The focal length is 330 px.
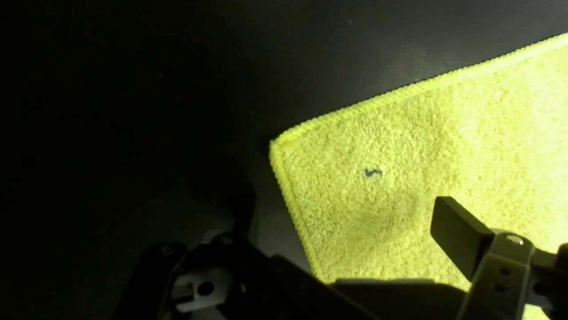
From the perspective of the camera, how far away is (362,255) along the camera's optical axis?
0.574ft

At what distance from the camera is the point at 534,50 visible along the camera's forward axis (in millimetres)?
168

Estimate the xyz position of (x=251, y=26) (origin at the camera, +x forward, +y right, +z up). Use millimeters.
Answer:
(144, -15, 60)

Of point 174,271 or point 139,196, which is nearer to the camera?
point 174,271

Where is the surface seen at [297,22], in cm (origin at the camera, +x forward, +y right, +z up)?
(14.7, 0.6, 6.3)

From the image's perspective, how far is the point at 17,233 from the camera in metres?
0.146

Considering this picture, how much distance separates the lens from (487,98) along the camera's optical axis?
168mm

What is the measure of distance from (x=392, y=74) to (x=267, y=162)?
0.075 m

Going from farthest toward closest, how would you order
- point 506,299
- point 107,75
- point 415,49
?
point 415,49, point 107,75, point 506,299

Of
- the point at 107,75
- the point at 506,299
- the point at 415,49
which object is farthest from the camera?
the point at 415,49

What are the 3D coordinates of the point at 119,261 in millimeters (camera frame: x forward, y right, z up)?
(157, -80, -48)

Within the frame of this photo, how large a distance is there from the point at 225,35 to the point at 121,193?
0.281 feet

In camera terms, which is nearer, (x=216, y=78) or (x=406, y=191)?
(x=216, y=78)

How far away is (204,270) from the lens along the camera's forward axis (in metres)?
0.111

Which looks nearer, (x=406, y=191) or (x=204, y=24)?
(x=204, y=24)

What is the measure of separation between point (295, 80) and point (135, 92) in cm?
7.1

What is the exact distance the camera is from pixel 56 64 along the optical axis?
0.442 feet

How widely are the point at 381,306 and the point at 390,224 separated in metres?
0.093

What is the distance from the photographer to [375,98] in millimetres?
160

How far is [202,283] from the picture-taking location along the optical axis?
4.42 inches

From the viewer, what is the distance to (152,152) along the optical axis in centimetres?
14.9

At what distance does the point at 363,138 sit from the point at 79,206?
0.137 meters

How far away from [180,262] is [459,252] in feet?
0.365
